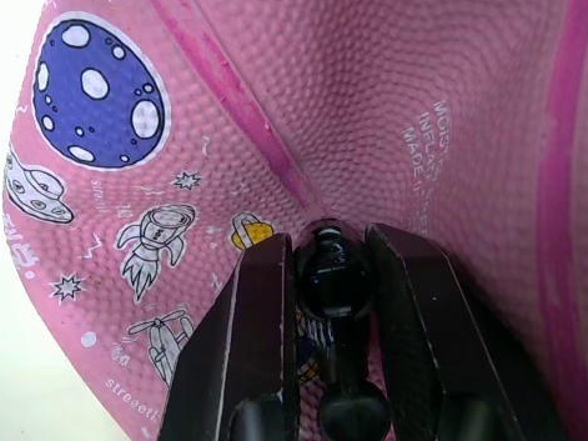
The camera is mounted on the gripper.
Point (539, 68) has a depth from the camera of 67 mm.
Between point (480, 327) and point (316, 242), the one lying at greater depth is point (316, 242).
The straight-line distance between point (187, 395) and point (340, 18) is 60 mm.
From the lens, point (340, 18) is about 78 mm away.
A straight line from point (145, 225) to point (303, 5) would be 54 mm long.
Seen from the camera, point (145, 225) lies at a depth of 100 mm.
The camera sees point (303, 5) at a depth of 72 mm.
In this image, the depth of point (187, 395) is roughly 62 mm.
